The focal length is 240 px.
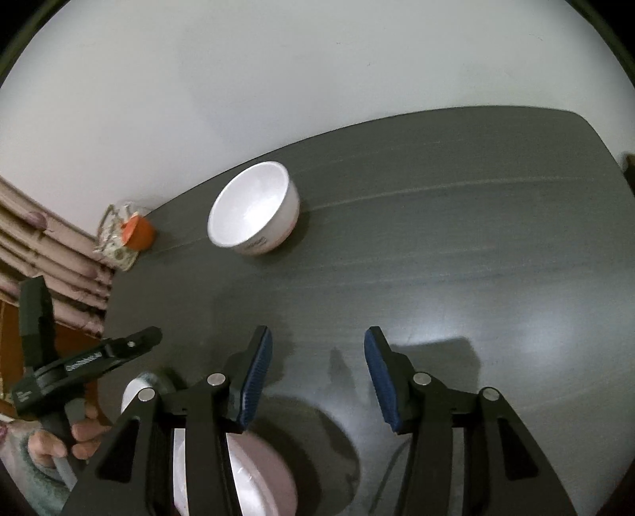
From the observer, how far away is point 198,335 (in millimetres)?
287

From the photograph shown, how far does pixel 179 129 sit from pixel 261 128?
0.490 feet

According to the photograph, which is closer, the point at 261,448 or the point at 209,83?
the point at 261,448

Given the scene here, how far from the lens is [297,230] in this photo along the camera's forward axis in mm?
279

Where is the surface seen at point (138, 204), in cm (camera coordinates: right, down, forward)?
(-48.6, -17.0, 50.6)

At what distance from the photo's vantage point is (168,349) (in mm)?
305

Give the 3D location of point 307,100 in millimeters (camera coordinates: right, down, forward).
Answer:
(-17, -229, 277)

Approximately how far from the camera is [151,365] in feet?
1.024

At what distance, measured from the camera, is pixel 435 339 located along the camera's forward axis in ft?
0.573

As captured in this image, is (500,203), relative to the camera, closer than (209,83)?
Yes

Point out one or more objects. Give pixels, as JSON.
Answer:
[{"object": "pink dish", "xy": [262, 476]}]

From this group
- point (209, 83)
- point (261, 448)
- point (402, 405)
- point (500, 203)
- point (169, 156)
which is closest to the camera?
point (402, 405)

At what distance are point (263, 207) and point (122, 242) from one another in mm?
385

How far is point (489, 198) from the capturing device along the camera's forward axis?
192mm

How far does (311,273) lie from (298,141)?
0.233 m

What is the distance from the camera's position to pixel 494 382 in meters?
0.138

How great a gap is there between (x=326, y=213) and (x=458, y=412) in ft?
0.783

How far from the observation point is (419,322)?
0.186m
